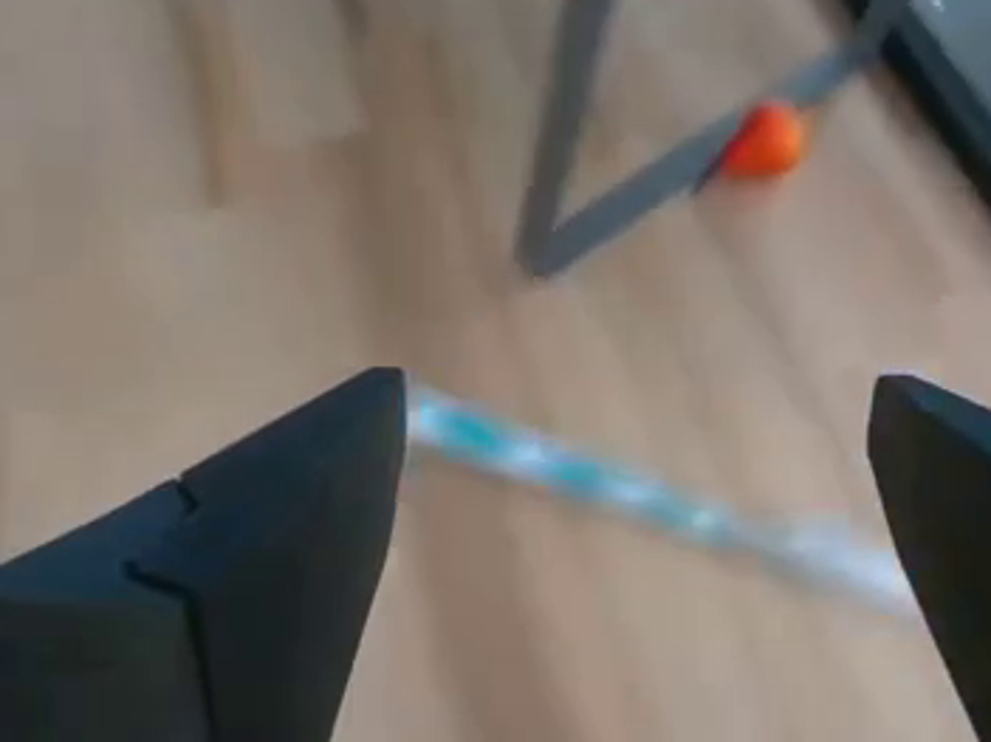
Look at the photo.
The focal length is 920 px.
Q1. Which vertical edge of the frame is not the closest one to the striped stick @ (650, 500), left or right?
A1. left

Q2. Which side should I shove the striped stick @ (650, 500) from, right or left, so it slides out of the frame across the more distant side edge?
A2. right

